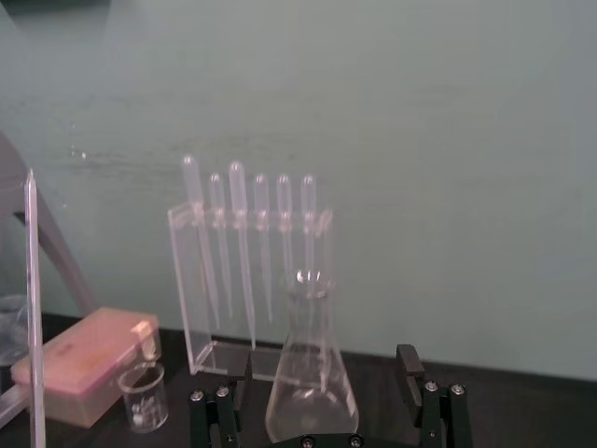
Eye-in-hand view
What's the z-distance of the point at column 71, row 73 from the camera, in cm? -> About 70.5 centimetres
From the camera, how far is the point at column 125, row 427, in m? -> About 0.350 metres
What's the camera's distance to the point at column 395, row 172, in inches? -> About 24.4 inches
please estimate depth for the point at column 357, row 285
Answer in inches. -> About 27.7 inches
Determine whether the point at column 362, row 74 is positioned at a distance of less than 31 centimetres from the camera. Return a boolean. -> False
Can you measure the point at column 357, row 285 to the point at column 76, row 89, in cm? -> About 66.8 centimetres
